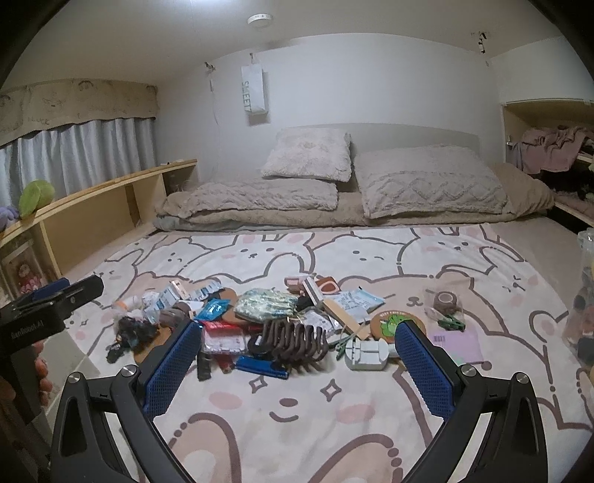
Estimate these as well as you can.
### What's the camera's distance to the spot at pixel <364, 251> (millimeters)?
611 millimeters

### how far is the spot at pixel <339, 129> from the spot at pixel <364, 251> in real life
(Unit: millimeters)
743 millimeters

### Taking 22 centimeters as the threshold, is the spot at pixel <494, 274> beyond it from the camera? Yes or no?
yes

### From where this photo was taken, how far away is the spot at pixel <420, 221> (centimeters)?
74.0 centimeters

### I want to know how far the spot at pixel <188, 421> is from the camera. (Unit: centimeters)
21.8 centimeters

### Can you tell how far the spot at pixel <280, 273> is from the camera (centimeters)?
55.9 centimeters

